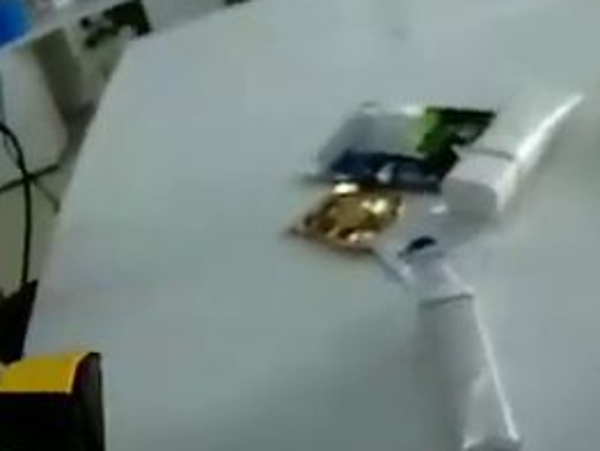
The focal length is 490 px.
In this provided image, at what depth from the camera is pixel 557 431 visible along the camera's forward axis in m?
0.175

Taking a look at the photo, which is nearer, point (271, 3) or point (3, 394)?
point (3, 394)

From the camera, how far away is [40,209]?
80.88 inches

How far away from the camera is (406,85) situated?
47.0 cm

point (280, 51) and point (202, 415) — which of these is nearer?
point (202, 415)

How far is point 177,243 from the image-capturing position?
35.9cm

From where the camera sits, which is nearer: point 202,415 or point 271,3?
point 202,415

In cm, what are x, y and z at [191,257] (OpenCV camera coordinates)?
(-7.8, 2.4, 34.3)

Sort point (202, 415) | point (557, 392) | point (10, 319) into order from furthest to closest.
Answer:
1. point (10, 319)
2. point (202, 415)
3. point (557, 392)

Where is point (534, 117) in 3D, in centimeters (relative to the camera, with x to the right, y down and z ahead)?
(17.4, -7.6, 32.4)

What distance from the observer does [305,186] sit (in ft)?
1.230

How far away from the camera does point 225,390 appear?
0.245m

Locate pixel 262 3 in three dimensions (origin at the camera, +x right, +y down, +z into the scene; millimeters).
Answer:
(-92, -483, 988)

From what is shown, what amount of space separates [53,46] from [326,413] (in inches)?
120.72

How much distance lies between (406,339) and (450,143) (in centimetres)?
18.4

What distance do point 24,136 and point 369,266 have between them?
8.463ft

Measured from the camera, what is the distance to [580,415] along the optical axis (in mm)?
176

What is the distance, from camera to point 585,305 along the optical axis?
0.715ft

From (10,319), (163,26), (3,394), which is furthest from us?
(163,26)

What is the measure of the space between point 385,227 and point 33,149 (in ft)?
8.435

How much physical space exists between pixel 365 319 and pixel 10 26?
2712 millimetres

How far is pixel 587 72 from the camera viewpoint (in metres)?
0.398

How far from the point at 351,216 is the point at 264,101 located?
0.829 feet
